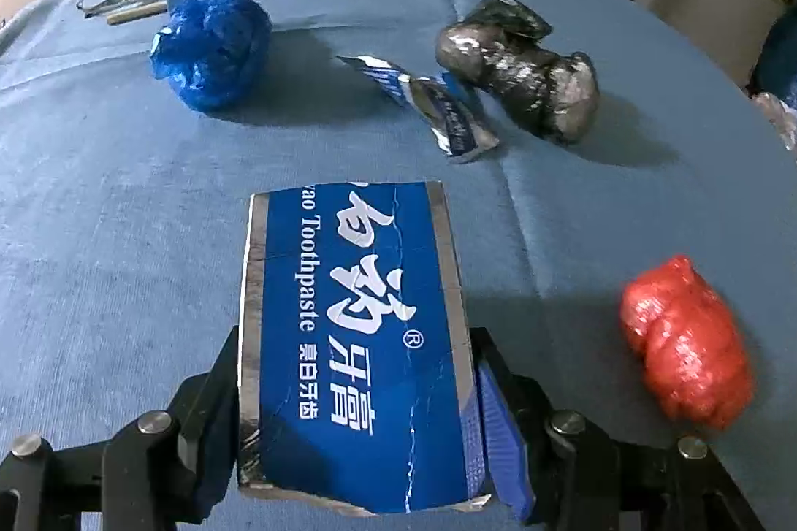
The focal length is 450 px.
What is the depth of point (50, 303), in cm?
16.7
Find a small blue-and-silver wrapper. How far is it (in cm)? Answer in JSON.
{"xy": [445, 108], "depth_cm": 22.9}
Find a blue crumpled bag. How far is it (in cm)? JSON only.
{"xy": [211, 50], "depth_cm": 21.7}
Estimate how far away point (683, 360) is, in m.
0.14
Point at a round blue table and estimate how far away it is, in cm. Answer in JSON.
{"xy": [28, 247], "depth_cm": 18.3}
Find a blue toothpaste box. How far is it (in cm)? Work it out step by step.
Pixel: (353, 342)
Edge pixels: (240, 353), (470, 345)
Apparent size = sqrt((470 - 240)^2 + (353 - 345)^2) = 230 px
Real size: about 5.4 cm
Distance from the camera = focal length * real size / apparent size = 450 * 5.4 / 230 = 10.6 cm
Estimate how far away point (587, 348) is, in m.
0.18
